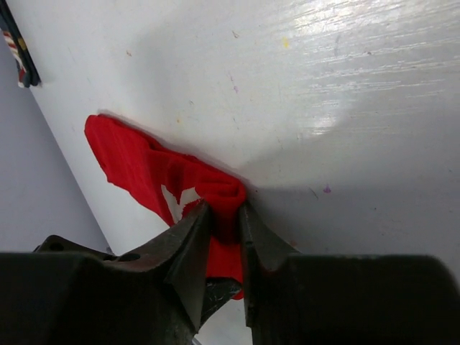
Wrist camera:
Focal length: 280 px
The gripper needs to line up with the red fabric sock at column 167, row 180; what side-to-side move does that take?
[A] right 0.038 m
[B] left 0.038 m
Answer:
B
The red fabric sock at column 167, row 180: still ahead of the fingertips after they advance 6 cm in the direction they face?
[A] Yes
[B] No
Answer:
B
